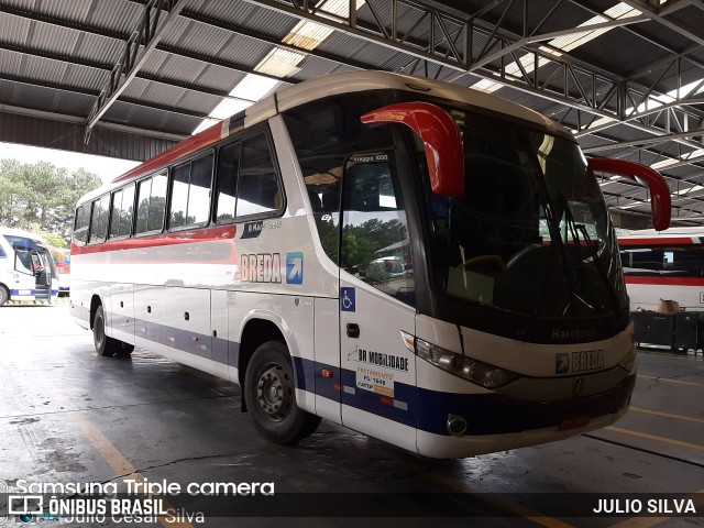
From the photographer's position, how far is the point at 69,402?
21.0 ft

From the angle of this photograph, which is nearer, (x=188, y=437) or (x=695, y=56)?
(x=188, y=437)

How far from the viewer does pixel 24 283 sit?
22.5 meters

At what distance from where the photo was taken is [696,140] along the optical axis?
19062 millimetres

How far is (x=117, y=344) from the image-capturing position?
970cm

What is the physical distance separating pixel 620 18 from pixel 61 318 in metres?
17.7

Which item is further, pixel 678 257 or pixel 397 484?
pixel 678 257

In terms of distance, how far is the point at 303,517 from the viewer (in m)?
3.52

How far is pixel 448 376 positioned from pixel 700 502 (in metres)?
2.33

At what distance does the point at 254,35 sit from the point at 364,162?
9114 mm

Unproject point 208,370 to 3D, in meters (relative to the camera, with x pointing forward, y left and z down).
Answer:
(6.08, 1.62, 1.20)

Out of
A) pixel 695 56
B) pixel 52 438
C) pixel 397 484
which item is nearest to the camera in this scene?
pixel 397 484

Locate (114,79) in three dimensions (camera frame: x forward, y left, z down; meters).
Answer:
(13.58, 5.99, -4.65)

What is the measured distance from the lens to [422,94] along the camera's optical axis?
394 centimetres

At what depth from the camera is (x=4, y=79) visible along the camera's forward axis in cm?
1395

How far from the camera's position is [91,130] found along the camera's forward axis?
16891 millimetres

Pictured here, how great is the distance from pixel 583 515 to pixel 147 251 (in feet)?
20.5

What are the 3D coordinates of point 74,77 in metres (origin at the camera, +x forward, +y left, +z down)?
(14.33, 7.40, -4.97)

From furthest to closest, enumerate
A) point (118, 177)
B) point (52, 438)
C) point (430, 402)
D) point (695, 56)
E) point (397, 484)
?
point (695, 56)
point (118, 177)
point (52, 438)
point (397, 484)
point (430, 402)

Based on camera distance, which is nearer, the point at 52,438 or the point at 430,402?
the point at 430,402

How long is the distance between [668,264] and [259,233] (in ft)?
45.8

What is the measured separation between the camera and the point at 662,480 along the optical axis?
14.3 ft

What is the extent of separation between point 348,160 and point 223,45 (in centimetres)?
967
